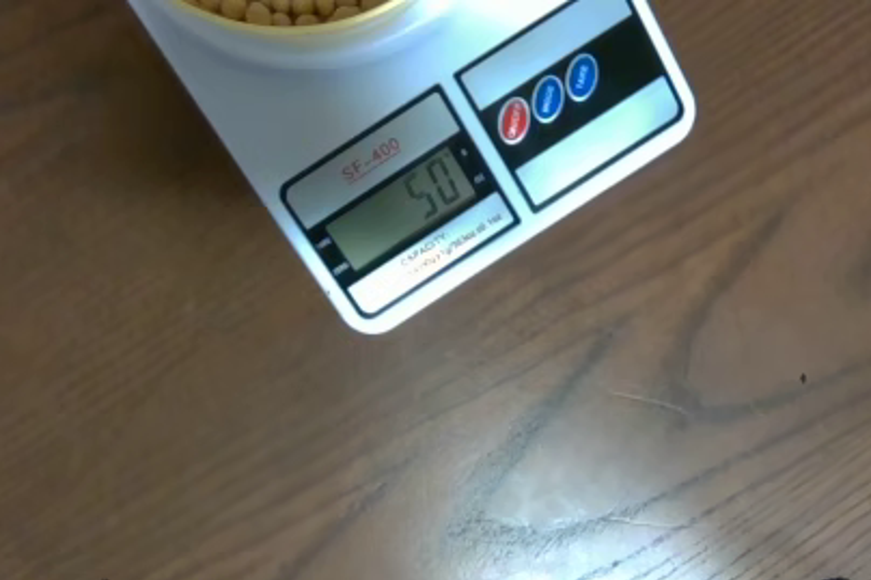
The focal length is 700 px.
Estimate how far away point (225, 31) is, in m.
0.20
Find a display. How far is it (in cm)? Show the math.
Location: (427, 192)
Endpoints: (341, 248), (461, 171)
Size in pixels = √((461 − 341)² + (248 − 171)²) = 143 px
Real size ≈ 5.0 cm
Depth = focal length × real size ÷ size in pixels = 700 × 5.0 ÷ 143 = 24.5 cm
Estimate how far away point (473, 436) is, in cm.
27.7
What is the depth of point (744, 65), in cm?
27.0
